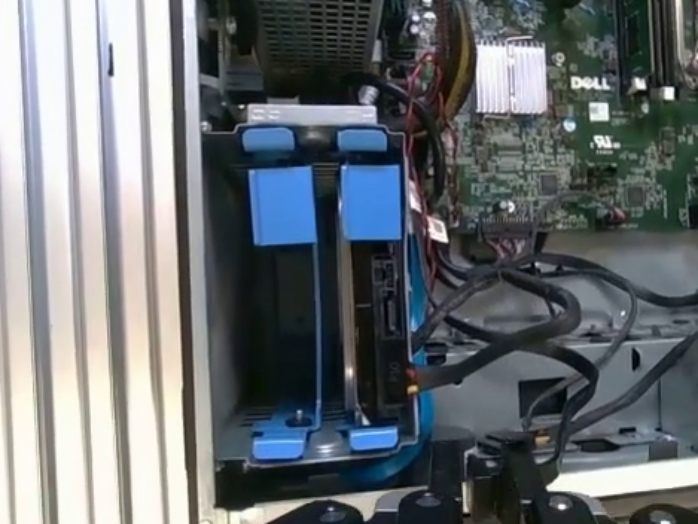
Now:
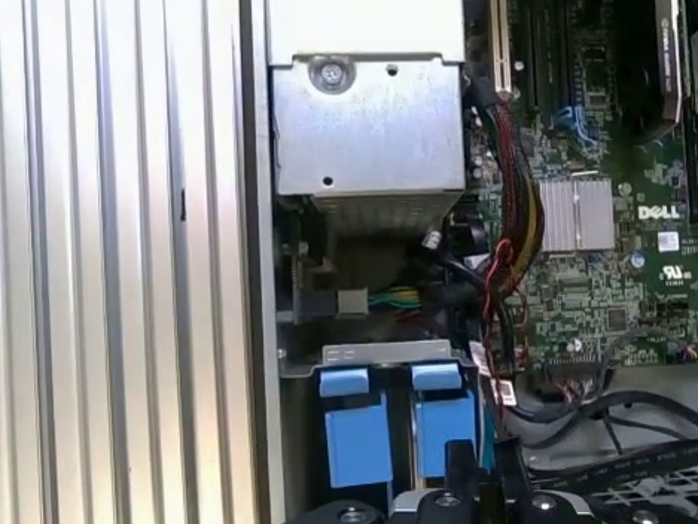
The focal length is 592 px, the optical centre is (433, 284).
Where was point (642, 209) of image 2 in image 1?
[574, 79]
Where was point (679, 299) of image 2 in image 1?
[608, 166]
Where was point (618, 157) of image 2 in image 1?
[552, 27]
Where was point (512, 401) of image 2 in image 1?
[443, 239]
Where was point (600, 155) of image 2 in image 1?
[535, 24]
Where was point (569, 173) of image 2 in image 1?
[504, 39]
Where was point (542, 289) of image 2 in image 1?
[477, 151]
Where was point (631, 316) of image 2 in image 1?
[563, 181]
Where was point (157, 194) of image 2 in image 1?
[84, 41]
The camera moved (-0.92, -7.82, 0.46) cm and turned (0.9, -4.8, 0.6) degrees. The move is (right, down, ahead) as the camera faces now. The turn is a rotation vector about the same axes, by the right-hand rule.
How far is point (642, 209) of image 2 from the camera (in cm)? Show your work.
Same point in image 1: (574, 79)
Lens distortion: small
With the camera's turn undone = (574, 79) rotated by (-0.9, 4.8, -0.6) degrees = (625, 83)
Disparity in y = 83 - 209 = -126 px
Pixels from centre = 83 - 284 = -201 px
Depth = (focal length * move down - pixels from centre * move ahead) / disparity = (592 * (-7.82) - (-201) * 0.46) / (-126) = (-4629.44 - (-92.46)) / (-126) = -4536.98 / (-126) = 36.0 cm
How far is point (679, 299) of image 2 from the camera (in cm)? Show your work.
Same point in image 1: (608, 166)
Lens distortion: small
With the camera's turn undone = (608, 166) rotated by (-0.9, 4.8, -0.6) degrees = (662, 170)
Disparity in y = 170 - 299 = -129 px
Pixels from centre = 170 - 284 = -114 px
Depth = (focal length * move down - pixels from centre * move ahead) / disparity = (592 * (-7.82) - (-114) * 0.46) / (-129) = (-4629.44 - (-52.44)) / (-129) = -4577 / (-129) = 35.5 cm
